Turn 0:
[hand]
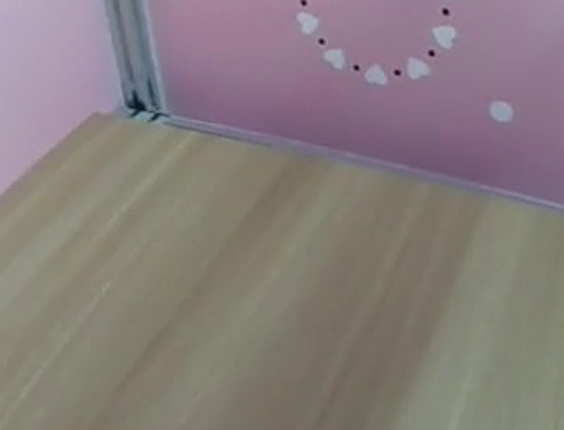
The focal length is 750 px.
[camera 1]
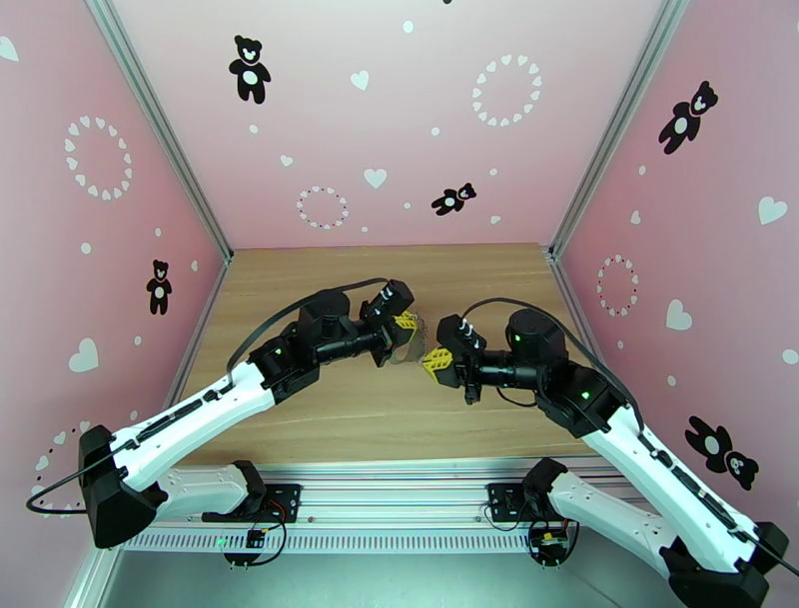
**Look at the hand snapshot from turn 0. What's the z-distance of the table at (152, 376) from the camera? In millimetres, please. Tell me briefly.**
It's 522 mm away.

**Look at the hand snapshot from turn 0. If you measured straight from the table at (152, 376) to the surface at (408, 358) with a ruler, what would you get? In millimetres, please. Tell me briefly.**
approx 184 mm

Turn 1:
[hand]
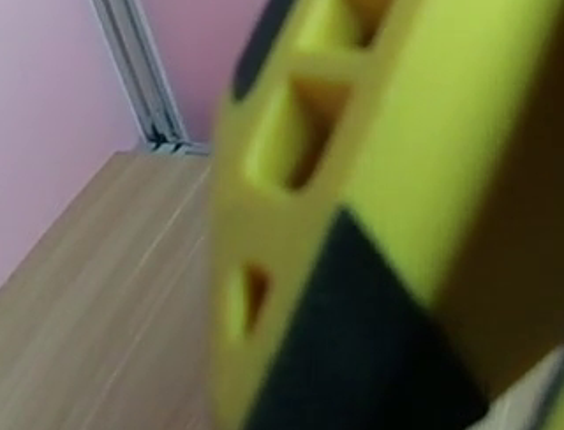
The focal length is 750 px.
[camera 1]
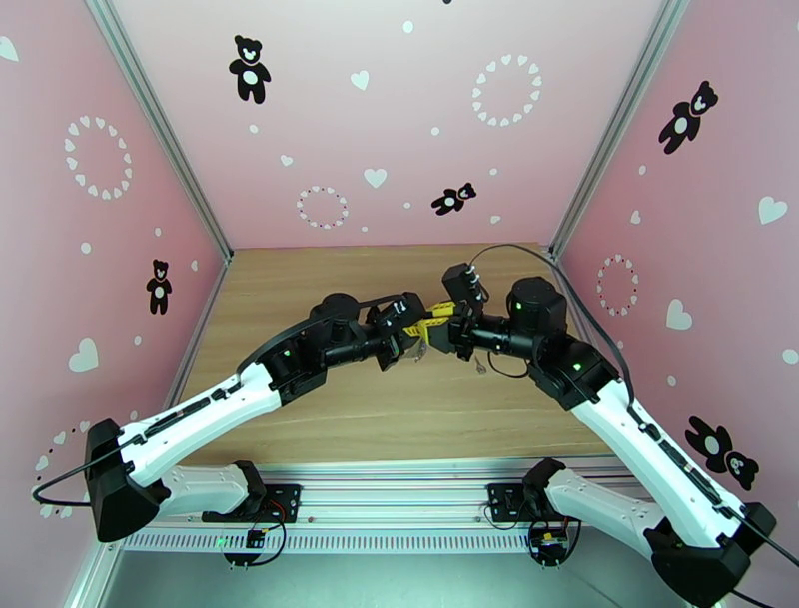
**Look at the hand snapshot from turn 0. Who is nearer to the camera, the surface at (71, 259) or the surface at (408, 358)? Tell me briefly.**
Pretty sure it's the surface at (408, 358).

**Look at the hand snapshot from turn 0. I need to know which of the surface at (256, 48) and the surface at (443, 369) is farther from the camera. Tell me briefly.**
The surface at (256, 48) is further away.

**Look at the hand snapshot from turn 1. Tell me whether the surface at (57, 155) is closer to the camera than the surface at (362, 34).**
no

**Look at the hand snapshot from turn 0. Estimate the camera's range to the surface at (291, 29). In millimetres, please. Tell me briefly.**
Looks like 742 mm.

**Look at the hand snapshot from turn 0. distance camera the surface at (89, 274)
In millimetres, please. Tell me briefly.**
It's roughly 615 mm from the lens.

